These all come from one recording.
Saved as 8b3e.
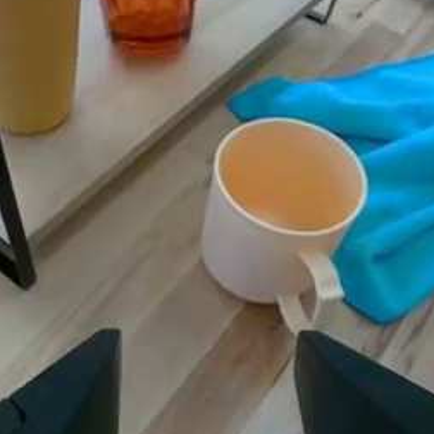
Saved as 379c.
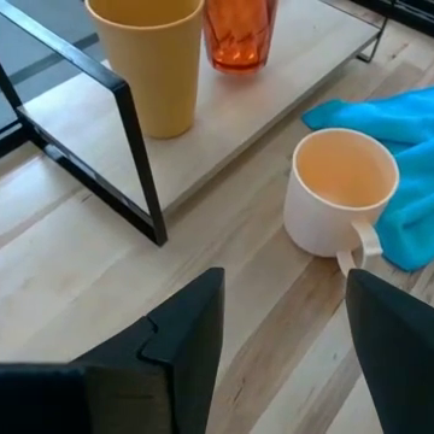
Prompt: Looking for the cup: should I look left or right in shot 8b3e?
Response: right

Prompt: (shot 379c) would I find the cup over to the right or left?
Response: right

